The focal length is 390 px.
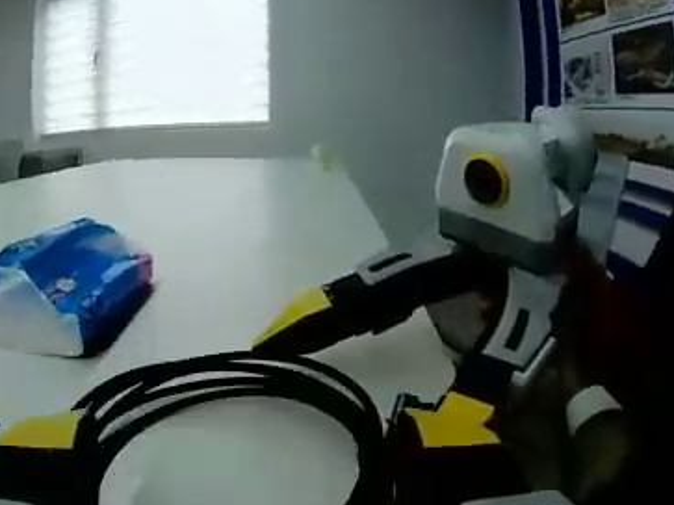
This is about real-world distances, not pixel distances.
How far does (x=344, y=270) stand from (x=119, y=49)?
245.4 centimetres

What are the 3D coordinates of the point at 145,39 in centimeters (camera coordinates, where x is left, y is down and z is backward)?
(112.6, -132.7, -196.7)

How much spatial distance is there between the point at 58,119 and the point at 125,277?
266.0cm

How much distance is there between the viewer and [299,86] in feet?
6.888

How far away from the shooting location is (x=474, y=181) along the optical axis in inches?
7.44

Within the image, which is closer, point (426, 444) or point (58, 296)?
point (426, 444)

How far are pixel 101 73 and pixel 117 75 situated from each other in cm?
13.5

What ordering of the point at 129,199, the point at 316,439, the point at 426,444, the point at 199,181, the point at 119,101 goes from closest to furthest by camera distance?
the point at 426,444
the point at 316,439
the point at 129,199
the point at 199,181
the point at 119,101

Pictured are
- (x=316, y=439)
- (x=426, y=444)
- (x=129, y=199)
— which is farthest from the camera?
(x=129, y=199)

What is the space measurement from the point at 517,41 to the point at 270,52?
1.525 meters

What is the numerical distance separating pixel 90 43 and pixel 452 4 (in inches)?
91.19

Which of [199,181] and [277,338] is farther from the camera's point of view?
[199,181]

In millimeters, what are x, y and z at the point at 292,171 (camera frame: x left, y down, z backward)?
(128, -236, -1136)

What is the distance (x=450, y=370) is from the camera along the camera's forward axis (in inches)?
8.82

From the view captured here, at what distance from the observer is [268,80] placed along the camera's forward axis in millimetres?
2087

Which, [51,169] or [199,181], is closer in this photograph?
[199,181]

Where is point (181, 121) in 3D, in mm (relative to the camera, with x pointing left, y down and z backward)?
(911, -787, -2129)

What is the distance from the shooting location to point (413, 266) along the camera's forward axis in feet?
0.710

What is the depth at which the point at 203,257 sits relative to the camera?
1.265 feet

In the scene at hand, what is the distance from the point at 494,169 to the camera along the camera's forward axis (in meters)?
0.176

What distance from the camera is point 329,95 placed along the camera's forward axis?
2.117 metres

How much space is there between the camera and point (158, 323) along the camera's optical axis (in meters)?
0.247

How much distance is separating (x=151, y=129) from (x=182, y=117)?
0.219m
